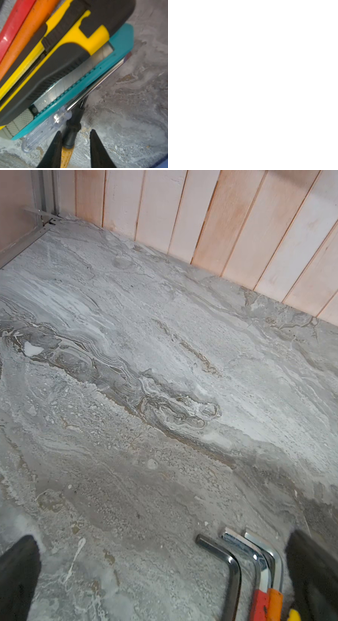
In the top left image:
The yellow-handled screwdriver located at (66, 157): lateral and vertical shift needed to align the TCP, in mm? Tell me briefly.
Move the gripper 6 mm left and 18 mm down.
